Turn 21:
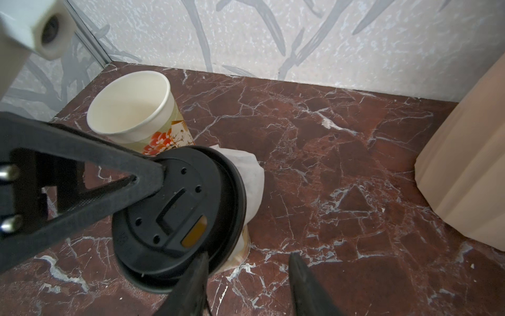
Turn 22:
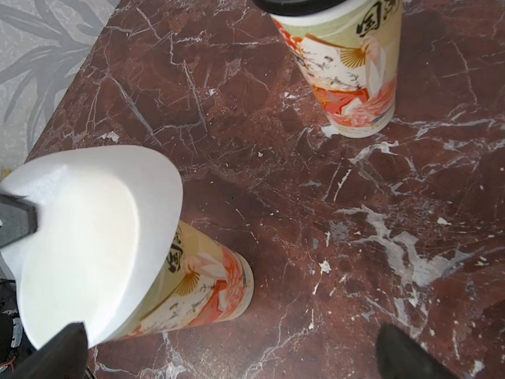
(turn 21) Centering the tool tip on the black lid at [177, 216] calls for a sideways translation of 41 mm to the left.
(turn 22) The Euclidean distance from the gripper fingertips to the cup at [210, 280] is 109 mm.
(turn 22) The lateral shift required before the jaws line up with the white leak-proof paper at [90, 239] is 71 mm to the left.
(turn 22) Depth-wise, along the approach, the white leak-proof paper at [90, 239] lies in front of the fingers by 55 mm.
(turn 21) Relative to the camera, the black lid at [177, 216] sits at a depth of 104 mm.
